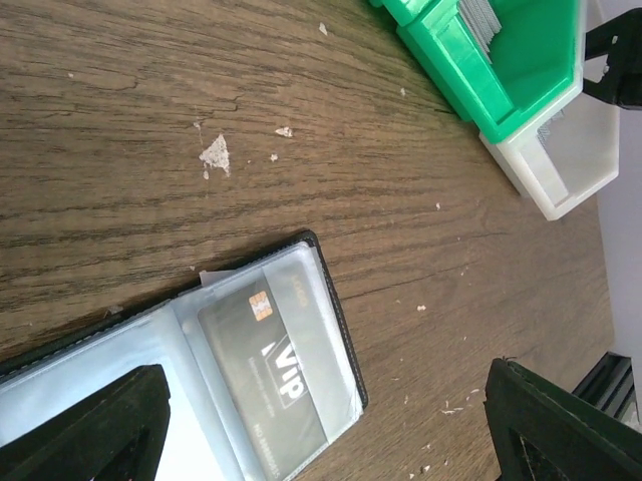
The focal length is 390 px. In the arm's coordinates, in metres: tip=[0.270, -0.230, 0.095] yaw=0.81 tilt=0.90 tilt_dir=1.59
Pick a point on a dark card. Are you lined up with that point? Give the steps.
Dark card: at (244, 328)
Where the gripper would land if it went straight down: (194, 356)
Offset right in the image ≈ 0.019 m
Offset up in the image ≈ 0.010 m
Image right, in the arm's axes = (cos(yaw), sin(yaw)) = (cos(0.81), sin(0.81)) = (0.689, 0.724)
Image up, in the arm's axes = (-sin(yaw), cos(yaw)) = (-0.724, 0.689)
Move = offset right × image right + offset up × image up = 0.019 × (0.689, 0.724) + 0.010 × (-0.724, 0.689) = (0.006, 0.021) m
Target = tip + move = (0.270, -0.230) + (0.006, 0.021) = (0.276, -0.209) m
Distance to move = √(0.006² + 0.021²) = 0.022 m
Lined up (within 0.02 m)? 0.022 ≥ 0.02, so no
